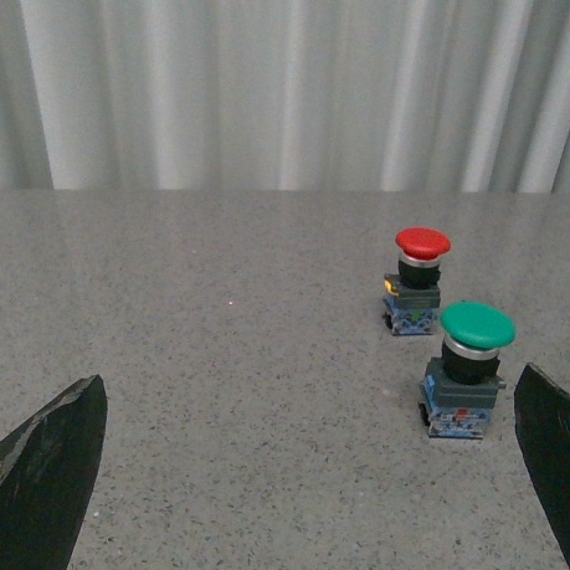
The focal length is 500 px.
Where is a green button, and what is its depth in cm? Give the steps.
Pixel: (473, 324)
Endpoints: (443, 314), (513, 337)
Size in pixels = √((513 - 443)² + (337 - 314)²) = 74 px
Physical size ≈ 3.5 cm
Depth = focal length · physical size / size in pixels = 500 · 3.5 / 74 = 23.6 cm
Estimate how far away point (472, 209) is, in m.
0.629
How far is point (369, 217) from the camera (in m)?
0.598
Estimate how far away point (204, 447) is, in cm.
27.9
